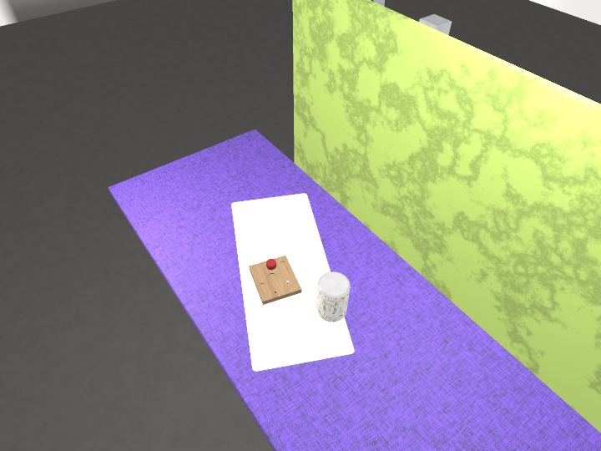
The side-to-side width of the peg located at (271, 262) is 26 mm.
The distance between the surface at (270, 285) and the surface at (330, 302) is 192 mm.
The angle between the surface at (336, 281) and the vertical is 90°.
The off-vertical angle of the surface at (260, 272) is 90°.
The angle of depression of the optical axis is 47°.
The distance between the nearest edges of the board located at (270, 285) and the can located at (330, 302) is 53 mm.
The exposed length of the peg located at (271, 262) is 14 mm.
